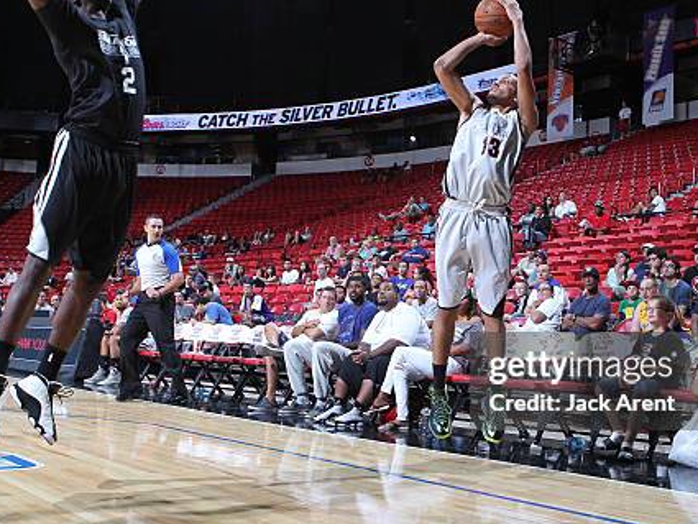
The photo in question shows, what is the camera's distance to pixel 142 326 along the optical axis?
23.3 feet

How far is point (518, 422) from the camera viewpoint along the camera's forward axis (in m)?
5.14

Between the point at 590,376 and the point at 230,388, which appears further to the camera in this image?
the point at 230,388

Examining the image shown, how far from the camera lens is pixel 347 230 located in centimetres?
1918

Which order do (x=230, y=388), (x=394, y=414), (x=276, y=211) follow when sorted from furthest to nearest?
(x=276, y=211)
(x=230, y=388)
(x=394, y=414)

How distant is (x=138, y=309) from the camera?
6.97 meters

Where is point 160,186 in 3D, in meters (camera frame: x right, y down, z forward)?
(-6.81, -2.73, 28.49)

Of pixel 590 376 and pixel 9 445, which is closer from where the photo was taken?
pixel 9 445

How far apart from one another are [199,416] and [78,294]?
116 inches

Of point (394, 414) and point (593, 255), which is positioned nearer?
point (394, 414)

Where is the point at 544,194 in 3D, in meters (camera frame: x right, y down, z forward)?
(4.12, -1.42, 16.30)

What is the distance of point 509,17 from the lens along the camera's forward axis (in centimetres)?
372

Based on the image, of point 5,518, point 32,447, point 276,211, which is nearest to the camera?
point 5,518

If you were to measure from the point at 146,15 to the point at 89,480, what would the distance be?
25.2 m

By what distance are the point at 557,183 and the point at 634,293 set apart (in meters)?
10.5

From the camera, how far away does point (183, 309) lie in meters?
9.57

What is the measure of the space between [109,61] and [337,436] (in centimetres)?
294

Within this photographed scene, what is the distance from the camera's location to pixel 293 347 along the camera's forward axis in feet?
22.0

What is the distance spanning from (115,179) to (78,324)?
0.65 metres

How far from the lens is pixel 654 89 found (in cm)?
1821

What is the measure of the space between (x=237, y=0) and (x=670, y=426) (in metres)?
24.0

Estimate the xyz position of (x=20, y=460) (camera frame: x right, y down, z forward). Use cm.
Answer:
(-147, 89, 354)

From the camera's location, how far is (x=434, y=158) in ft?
78.9
